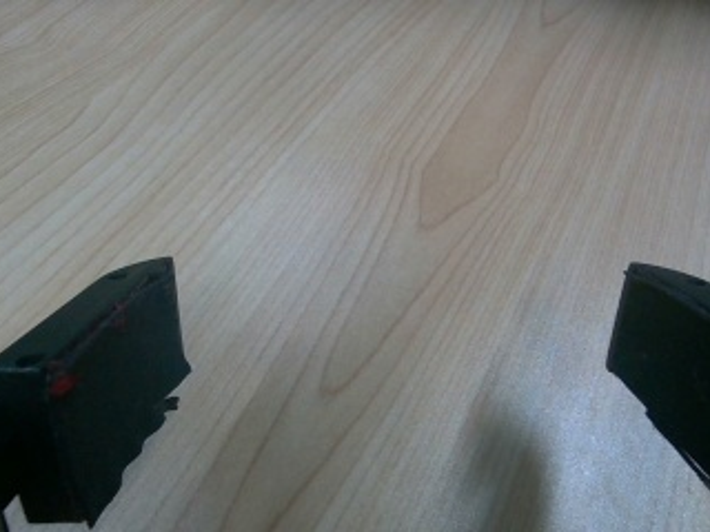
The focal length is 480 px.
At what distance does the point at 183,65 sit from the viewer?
188 mm

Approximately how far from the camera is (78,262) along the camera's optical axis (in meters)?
0.136

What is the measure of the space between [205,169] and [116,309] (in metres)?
0.095

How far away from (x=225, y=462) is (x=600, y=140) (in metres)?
0.159

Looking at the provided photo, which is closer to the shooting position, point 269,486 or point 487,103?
point 269,486

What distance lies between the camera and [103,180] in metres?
0.154

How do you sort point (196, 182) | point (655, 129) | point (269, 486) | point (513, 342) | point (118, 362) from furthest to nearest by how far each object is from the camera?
point (655, 129)
point (196, 182)
point (513, 342)
point (269, 486)
point (118, 362)

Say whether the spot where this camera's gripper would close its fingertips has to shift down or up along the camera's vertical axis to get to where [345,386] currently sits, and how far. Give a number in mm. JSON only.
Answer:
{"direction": "down", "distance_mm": 22}

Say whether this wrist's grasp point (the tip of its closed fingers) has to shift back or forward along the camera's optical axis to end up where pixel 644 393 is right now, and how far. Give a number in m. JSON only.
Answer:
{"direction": "back", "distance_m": 0.029}

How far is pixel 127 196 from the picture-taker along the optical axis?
0.150m

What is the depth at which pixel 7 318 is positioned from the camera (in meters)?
0.126

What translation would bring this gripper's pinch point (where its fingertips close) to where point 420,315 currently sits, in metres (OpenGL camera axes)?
(0.009, -0.006, -0.016)

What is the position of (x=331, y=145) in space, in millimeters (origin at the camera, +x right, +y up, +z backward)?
(-8, 41, -165)

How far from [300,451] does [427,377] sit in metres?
0.035

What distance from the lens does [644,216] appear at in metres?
0.152

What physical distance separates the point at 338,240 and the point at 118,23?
14.8 centimetres

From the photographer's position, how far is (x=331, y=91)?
7.13 inches

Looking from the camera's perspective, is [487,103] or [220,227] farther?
[487,103]

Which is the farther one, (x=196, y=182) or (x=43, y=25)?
(x=43, y=25)

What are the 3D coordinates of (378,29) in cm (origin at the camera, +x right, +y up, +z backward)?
(1.0, 10.1, -20.5)

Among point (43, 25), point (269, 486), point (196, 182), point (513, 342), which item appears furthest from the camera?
point (43, 25)

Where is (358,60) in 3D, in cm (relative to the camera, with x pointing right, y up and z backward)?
(0.1, 8.2, -19.2)

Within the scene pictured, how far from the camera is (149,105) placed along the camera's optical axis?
6.87 inches

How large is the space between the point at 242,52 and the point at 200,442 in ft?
0.500

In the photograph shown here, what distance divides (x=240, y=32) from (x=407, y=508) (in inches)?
7.45

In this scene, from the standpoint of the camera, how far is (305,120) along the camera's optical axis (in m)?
0.172

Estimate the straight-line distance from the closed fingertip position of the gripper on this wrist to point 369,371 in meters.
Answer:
0.021
